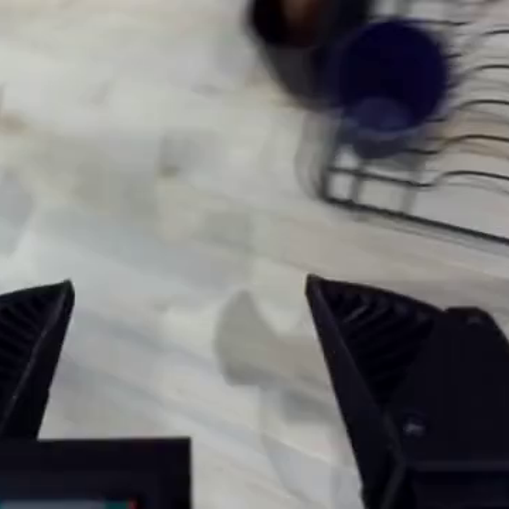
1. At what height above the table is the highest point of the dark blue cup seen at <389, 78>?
11.2 cm
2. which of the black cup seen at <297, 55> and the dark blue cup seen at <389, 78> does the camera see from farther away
the dark blue cup
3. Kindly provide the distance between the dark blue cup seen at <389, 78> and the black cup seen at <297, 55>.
9.7 cm
